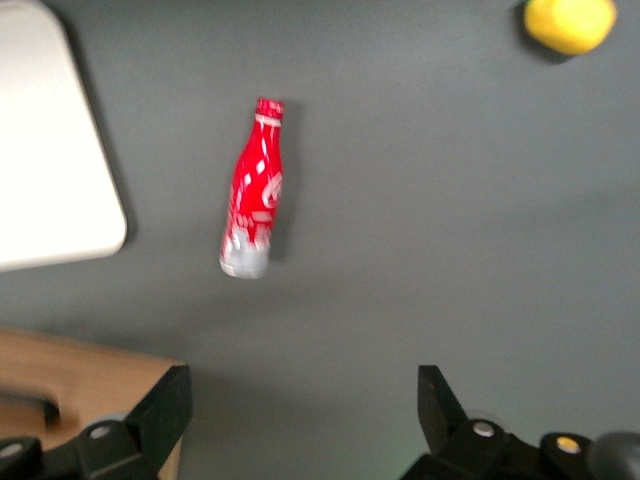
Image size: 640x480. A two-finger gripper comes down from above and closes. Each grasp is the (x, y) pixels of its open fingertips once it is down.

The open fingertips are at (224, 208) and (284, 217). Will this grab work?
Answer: Yes

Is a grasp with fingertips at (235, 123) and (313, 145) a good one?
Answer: No

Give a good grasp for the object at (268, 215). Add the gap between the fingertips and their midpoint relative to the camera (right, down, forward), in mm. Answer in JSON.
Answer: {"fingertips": [[224, 183], [290, 198]], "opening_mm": 72, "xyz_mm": [-72, -53, 418]}

